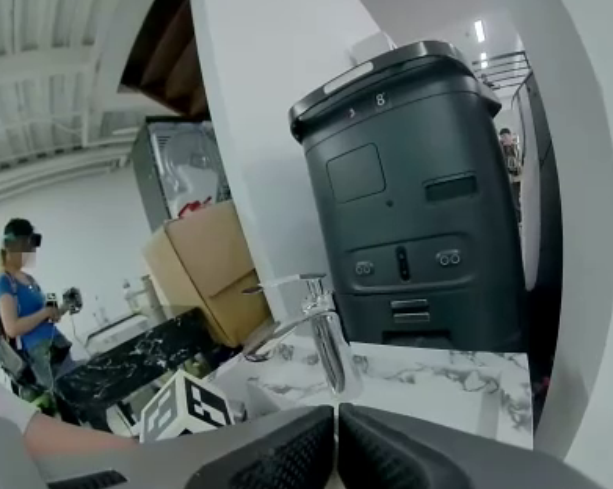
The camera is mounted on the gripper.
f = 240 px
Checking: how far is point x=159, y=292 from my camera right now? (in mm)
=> Somewhere near 1134 millimeters.
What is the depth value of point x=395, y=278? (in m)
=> Depth: 0.603 meters.
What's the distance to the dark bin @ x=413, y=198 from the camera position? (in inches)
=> That's 21.2 inches.
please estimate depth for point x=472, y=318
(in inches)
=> 19.3 inches.
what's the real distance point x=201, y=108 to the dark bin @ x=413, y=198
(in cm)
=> Around 249.2 centimeters, point to point.
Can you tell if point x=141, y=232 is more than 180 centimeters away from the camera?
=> yes
